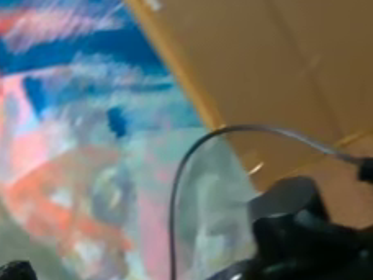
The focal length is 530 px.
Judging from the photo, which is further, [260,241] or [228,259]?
[228,259]

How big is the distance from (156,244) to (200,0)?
1.716ft

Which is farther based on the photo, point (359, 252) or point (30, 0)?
point (30, 0)

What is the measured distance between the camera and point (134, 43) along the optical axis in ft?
3.280

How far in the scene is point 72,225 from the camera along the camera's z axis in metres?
1.157

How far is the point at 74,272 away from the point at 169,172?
309 millimetres

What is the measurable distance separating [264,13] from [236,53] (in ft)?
0.296

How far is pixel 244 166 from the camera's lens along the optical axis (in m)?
1.091

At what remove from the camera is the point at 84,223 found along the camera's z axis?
1.154 m

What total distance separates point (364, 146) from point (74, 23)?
0.590m

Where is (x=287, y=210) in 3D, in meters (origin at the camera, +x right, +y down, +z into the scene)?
(0.087, 0.060, 0.451)

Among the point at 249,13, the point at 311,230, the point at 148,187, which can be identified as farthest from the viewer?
the point at 148,187

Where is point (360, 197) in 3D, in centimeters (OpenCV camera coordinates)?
(29.9, 9.9, 88.1)

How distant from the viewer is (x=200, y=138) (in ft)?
3.498

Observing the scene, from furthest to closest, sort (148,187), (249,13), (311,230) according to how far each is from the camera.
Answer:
1. (148,187)
2. (249,13)
3. (311,230)

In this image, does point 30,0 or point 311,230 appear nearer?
point 311,230

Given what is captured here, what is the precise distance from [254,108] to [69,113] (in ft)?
1.149

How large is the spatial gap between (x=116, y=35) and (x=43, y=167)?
30.7 centimetres

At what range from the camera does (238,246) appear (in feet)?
3.817

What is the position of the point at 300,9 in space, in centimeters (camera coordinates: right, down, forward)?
(21.1, -24.3, 95.5)

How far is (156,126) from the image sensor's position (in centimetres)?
106.3

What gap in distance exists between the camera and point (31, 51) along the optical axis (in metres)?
1.014

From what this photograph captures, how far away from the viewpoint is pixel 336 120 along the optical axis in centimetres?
103.9
